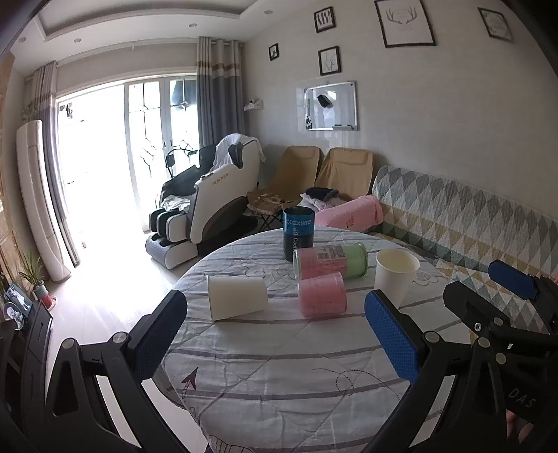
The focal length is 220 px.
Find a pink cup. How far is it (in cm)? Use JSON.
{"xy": [322, 296], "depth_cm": 29.0}
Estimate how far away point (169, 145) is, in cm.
239.1
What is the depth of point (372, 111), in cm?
136.0
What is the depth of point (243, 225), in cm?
225.7
